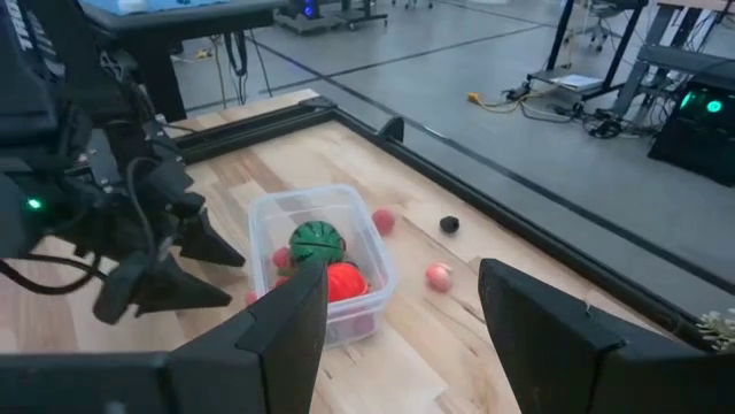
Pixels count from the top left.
For the pink berry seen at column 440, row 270 to come in line with the fixed gripper, does it have to move right? Answer yes or no.
=> No.
In the photo, does the small dark ball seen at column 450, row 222 need to be moved right or left to come in line with the stationary gripper?
=> Left.
